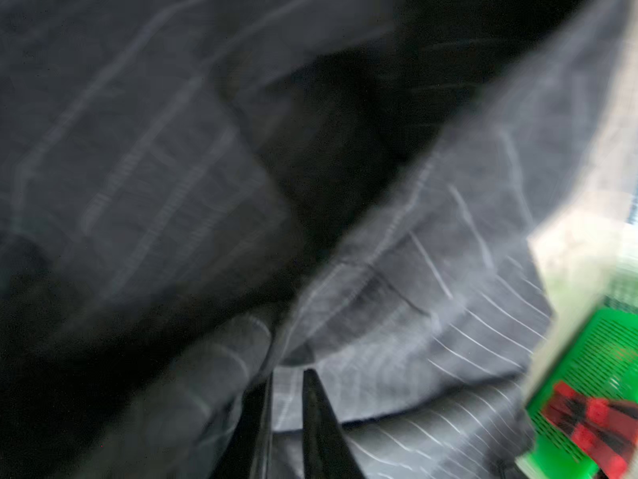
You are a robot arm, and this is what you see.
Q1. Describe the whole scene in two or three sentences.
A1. Dark grey fabric with thin pale stripes fills most of the view, hanging in folds very close to the camera. At the lower right is a bright green plastic basket with something red and black in it. Dark, narrow gripper tips show at the bottom edge.

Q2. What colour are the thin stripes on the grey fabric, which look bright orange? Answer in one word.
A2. White

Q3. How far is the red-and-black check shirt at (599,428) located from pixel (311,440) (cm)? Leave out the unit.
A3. 63.3

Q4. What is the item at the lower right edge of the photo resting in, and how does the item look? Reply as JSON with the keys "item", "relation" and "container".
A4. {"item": "red and black item", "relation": "in", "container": "green basket"}

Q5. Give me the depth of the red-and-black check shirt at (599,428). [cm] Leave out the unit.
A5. 47.8

